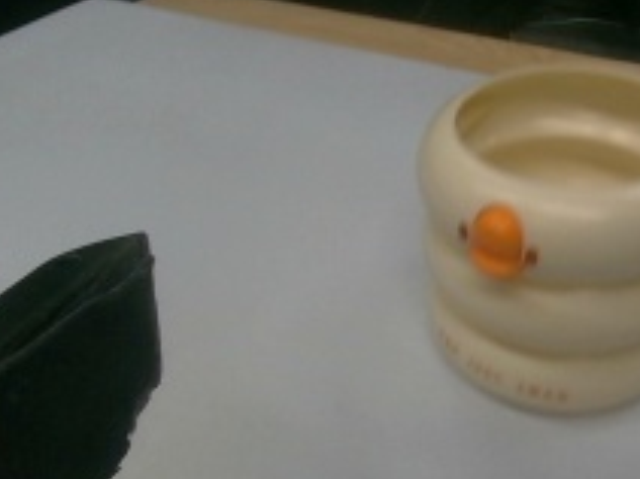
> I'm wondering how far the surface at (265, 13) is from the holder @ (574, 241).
511 millimeters.
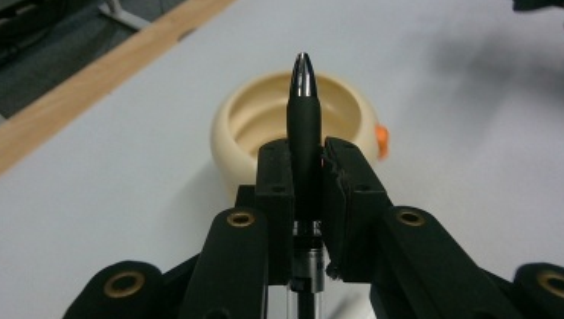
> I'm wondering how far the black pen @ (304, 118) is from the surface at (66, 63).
1752 millimeters.
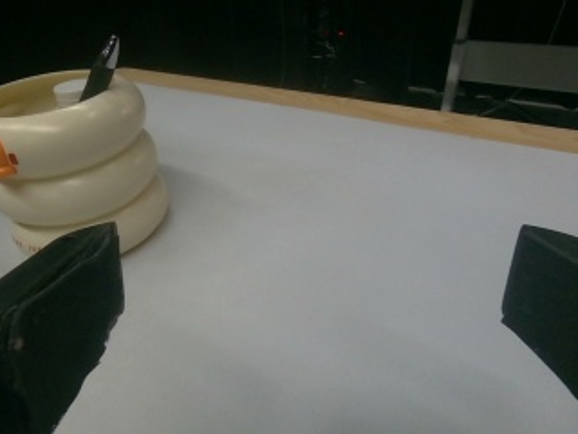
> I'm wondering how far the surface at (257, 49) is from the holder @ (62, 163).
1412 millimeters.
